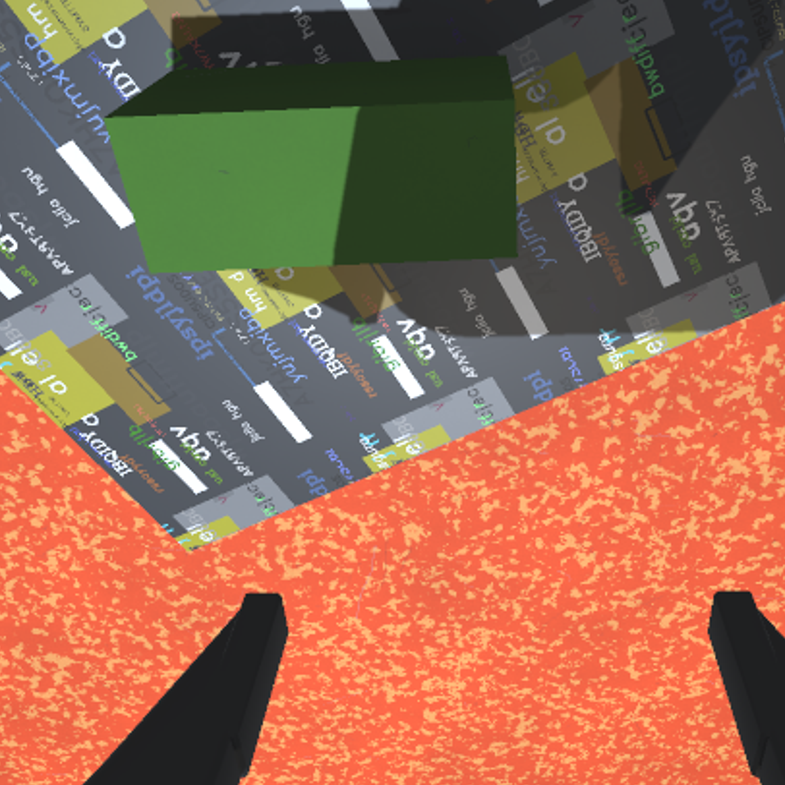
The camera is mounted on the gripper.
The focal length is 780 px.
aim check on the block, tolerance 50 mm
Return a boolean.
False

vertical offset of the book from the tool axis in the gripper's frame? Roughly is fine. Tell me briefly.
Target offset 57 mm up.

Along the approach direction, how far must the gripper still advance to reach the book? Roughly is fine. Tell me briefly.
Around 77 mm to go.

If I wanted my jaws lined up with the book, how far would I slide sideways? Roughly is fine. Tell me briefly.
32 mm to the right or so.

Check the distance from my fingertips to the spot at pixel (x=691, y=331). Roughly is fine. Tell me briefly.
Roughly 94 mm.

Is the spot at pixel (x=387, y=664) on the gripper's right or left side? Tell me briefly.
The spot at pixel (x=387, y=664)? left.

can u tell if the spot at pixel (x=91, y=548) is left or right of gripper
Answer in a sentence.
The answer is left.

how far is the block in front of gripper along the direction its pointing
Roughly is fine. Tell me briefly.
40 mm in the pointing direction.

